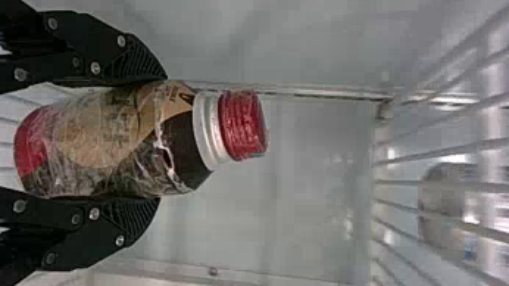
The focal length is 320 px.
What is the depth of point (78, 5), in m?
0.169
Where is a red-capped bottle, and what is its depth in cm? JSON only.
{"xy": [134, 142], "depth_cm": 13.6}
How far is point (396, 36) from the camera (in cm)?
17.4
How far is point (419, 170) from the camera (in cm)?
29.7
